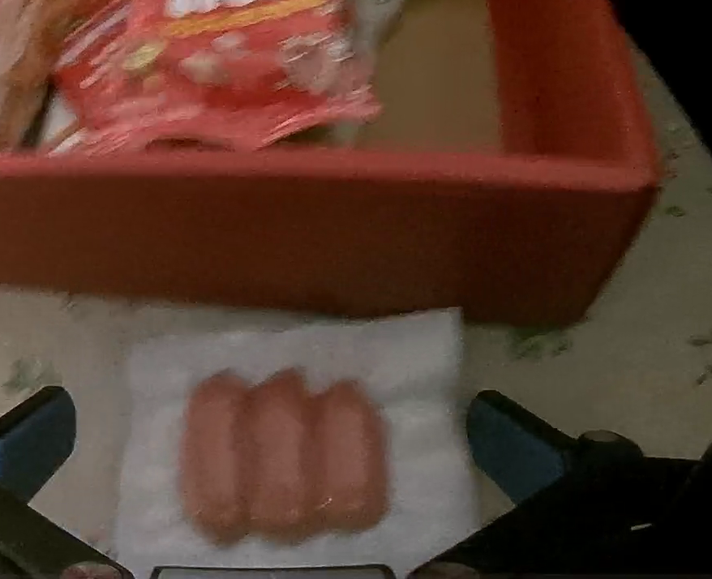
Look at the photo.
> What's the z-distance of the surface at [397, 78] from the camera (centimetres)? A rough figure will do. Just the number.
20
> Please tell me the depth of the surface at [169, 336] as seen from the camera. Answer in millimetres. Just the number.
167
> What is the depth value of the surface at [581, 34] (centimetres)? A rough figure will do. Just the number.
13
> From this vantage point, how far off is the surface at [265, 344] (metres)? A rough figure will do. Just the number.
0.16
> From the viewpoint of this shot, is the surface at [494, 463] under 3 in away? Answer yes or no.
no
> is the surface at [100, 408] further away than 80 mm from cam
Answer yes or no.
yes
